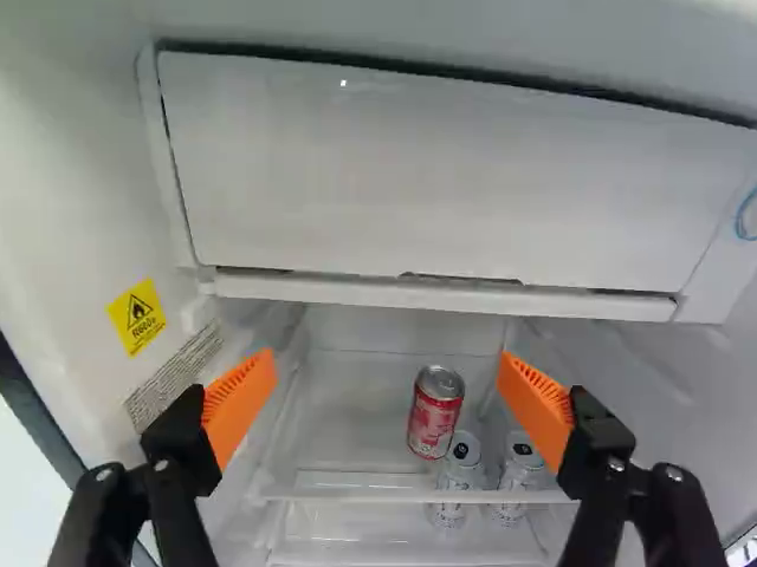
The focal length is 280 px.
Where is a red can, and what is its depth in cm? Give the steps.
Pixel: (434, 417)
Endpoints: (427, 460), (443, 366)
Apparent size = √((443 - 427)² + (460 - 366)²) = 95 px
Actual size ≈ 11.4 cm
Depth = focal length · actual size / apparent size = 280 · 11.4 / 95 = 33.6 cm
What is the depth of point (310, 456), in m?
0.499
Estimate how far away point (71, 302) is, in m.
0.111
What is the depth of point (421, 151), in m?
0.144
